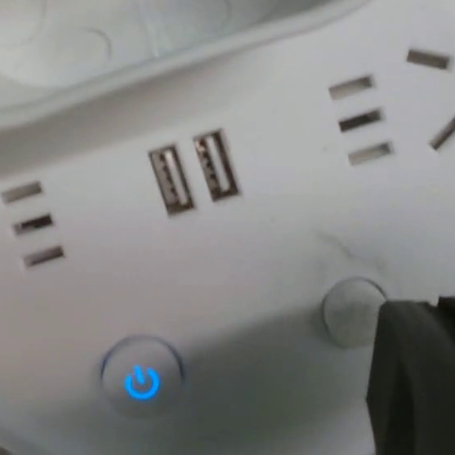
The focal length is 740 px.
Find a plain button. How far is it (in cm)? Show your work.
Pixel: (354, 311)
Edge pixels: (340, 346), (360, 278)
Span in pixels = sqrt((360 - 340)^2 + (346 - 278)^2) = 71 px
Physical span ≈ 1.4 cm
Distance = focal length * physical span / span in pixels = 740 * 1.4 / 71 = 14.6 cm
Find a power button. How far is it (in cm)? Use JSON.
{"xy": [142, 376], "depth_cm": 14.3}
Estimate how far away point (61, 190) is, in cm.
13.8
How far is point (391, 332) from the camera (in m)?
0.108
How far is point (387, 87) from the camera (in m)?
0.138
